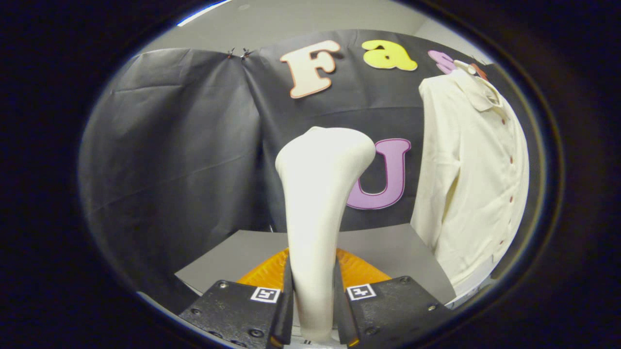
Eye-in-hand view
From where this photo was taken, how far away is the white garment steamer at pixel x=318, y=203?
That's 11.0 centimeters.
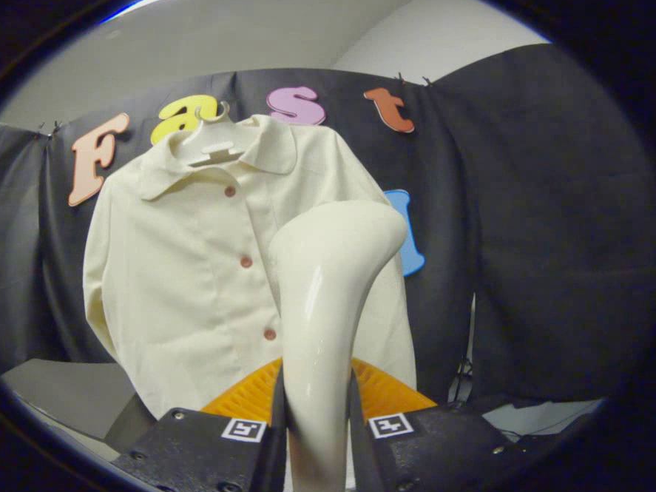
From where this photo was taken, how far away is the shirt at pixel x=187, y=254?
That's 22.8 centimeters.
